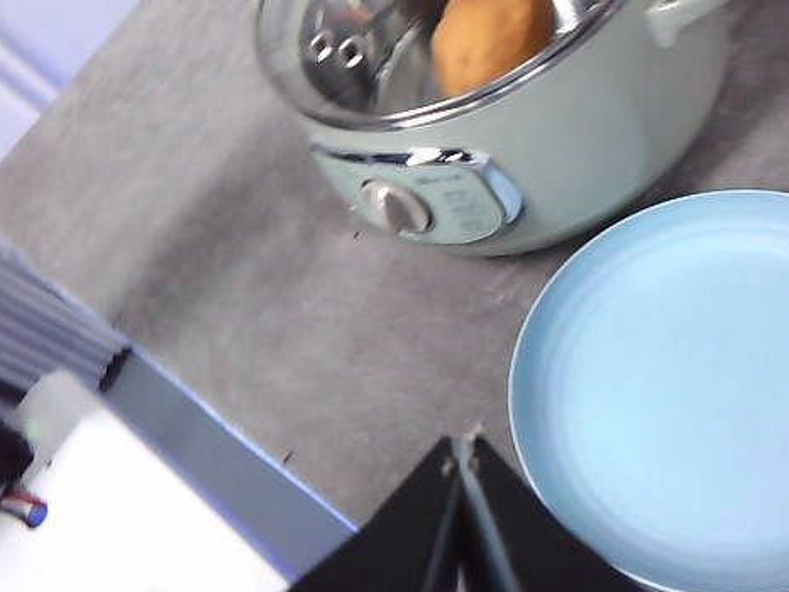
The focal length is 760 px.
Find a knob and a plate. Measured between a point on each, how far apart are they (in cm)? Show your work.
Knob: pixel (398, 210), depth ~ 39.4 cm
Plate: pixel (740, 378), depth ~ 36.6 cm
Difference across the image ~ 18.6 cm
Depth difference = 39.4 - 36.6 = 2.8 cm
Straight-line distance = sqrt(difference across the image**2 + depth difference**2) = sqrt(18.6**2 + 2.8**2) = 18.8 cm
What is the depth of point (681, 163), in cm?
44.2
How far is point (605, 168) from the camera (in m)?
0.386
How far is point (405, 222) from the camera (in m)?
0.401
